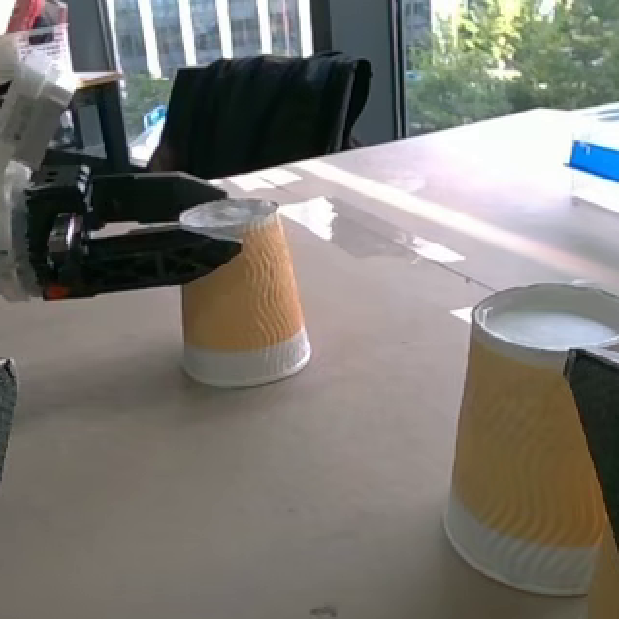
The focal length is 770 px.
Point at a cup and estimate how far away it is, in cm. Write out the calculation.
Location: (245, 338)
Edge pixels: (244, 198), (246, 385)
Size in the image = sqrt((246 - 244)**2 + (385 - 198)**2) = 187 px
Actual size ~ 9.7 cm
Distance from the camera = focal length * actual size / size in the image = 770 * 9.7 / 187 = 39.9 cm
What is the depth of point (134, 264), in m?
0.372
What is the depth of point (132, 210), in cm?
41.6
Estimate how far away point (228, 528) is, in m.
0.304
